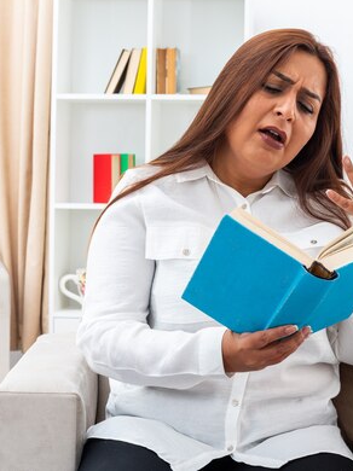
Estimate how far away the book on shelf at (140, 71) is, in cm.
380.1
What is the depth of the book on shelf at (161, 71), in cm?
379.5
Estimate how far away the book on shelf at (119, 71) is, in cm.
380.1
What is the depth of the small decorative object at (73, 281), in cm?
378.1
